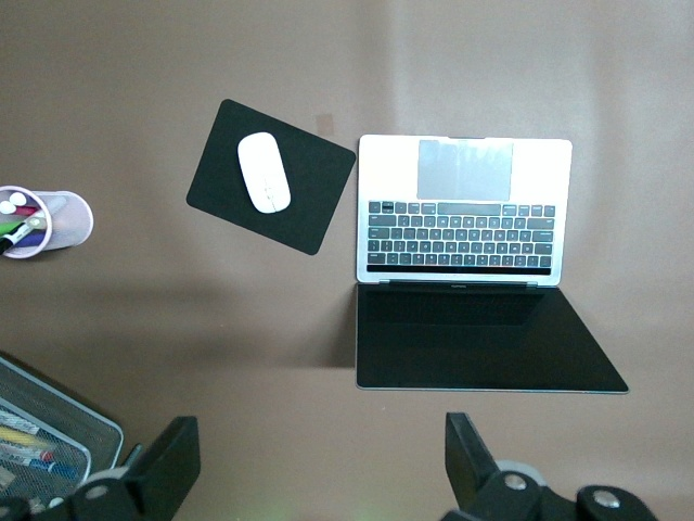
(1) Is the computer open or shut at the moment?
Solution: The laptop is open, with its keyboard showing.
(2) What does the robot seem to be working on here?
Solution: Possibly tidying or arranging a desk
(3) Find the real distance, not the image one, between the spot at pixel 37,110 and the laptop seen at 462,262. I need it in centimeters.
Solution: 65 cm
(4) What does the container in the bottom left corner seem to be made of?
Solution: It looks like it is made of dark metal mesh.
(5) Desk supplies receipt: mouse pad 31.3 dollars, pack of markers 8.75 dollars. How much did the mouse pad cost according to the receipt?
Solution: 31.3 dollars
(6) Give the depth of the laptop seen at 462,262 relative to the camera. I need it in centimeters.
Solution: 62 cm
